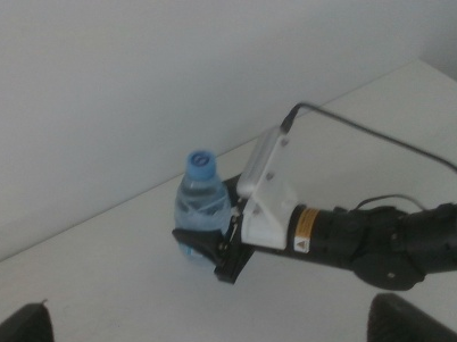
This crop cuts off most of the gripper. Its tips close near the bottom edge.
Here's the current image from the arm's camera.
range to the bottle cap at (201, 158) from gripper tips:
432 mm
